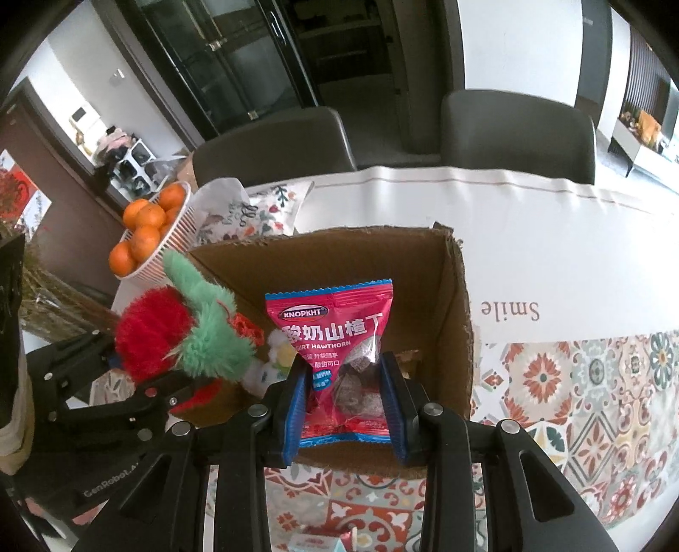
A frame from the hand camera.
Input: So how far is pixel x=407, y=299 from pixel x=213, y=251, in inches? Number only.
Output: 7.5
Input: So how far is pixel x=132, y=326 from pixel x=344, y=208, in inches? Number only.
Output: 13.7
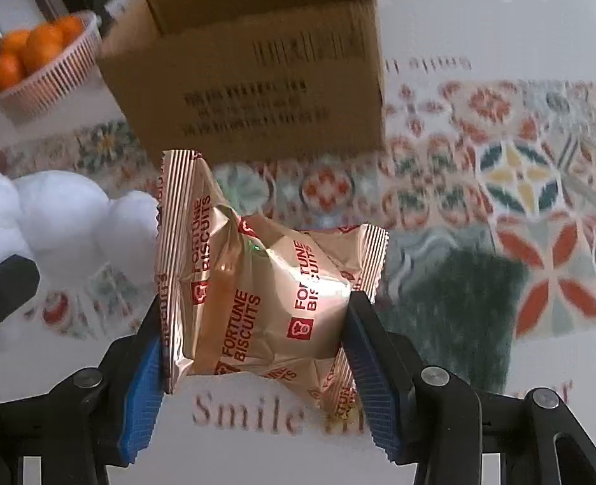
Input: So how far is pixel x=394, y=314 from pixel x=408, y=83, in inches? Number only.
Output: 11.1
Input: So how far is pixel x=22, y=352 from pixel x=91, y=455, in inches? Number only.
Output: 13.6
